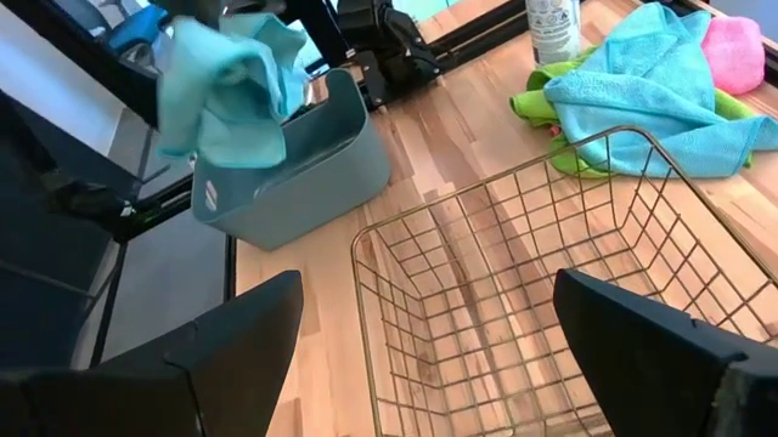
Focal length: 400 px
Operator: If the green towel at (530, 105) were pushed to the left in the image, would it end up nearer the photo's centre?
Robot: Yes
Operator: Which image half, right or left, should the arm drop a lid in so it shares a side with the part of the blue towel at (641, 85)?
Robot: Right
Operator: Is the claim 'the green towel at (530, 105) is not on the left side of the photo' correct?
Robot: Yes
